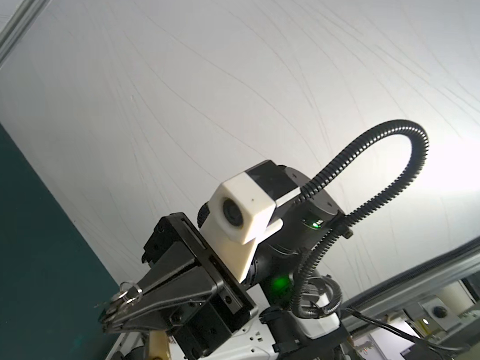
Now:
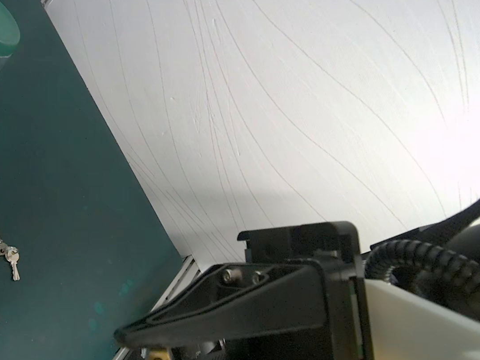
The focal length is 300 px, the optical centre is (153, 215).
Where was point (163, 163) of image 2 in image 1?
[105, 218]
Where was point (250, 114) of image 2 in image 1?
[173, 169]
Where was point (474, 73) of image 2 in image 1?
[329, 125]
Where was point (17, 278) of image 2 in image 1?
out of view
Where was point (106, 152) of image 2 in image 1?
[49, 216]
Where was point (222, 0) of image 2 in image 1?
[136, 80]
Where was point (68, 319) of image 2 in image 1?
out of view
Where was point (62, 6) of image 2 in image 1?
out of view
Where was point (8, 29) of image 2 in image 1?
out of view
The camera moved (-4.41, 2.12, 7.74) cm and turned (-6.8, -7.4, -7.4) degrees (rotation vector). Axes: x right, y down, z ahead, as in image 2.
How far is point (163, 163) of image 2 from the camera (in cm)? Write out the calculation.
Match in image 1: (105, 218)
Lens distortion: small
With the camera's turn undone = (105, 218) rotated by (6.8, 7.4, 7.4) degrees = (146, 179)
Parallax in x = 146 - 163 = -17 px
Pixels from centre = 146 - 153 = -7 px
Depth = (focal length · move right - pixels from centre · move ahead) / parallax = (300 · (-4.41) - (-7) · 7.74) / (-17) = (-1323 - (-54.18)) / (-17) = -1268.82 / (-17) = 74.6 cm
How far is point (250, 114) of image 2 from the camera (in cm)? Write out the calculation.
Match in image 1: (173, 169)
Lens distortion: small, but non-square pixels can throw off triangulation
Depth ≈ 64.2 cm
